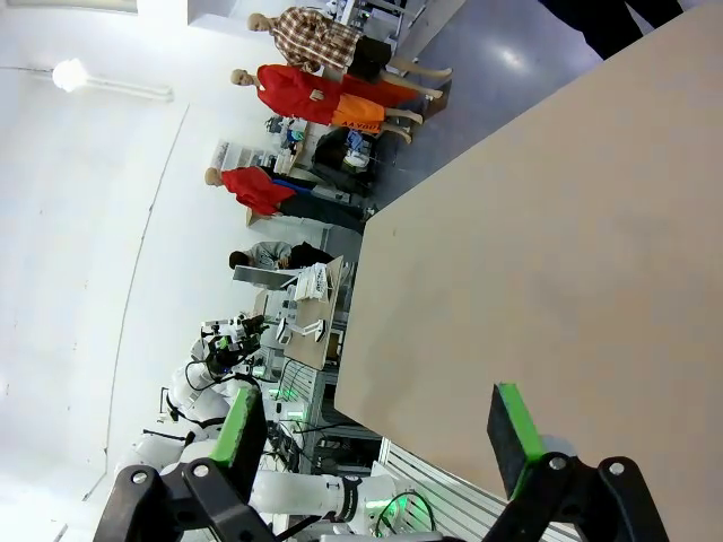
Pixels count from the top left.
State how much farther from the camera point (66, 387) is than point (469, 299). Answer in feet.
9.6
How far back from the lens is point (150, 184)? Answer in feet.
13.4
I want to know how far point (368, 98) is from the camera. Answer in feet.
10.8
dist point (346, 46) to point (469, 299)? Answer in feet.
8.8
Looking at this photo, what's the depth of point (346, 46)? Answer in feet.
8.9
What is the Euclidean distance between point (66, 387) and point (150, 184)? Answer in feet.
8.2
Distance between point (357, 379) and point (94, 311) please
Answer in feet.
13.1
